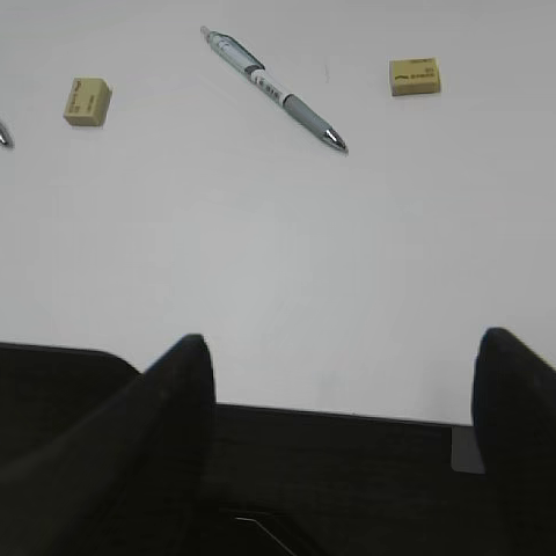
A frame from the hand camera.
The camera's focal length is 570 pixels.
Input: If this photo were printed on thin paper, held up to a light and viewed from the back, on which side would the eraser at (87,104) be: right or left?
Output: right
Input: Swinging the camera right or left: which one points it more at the eraser at (87,104)?
Output: left
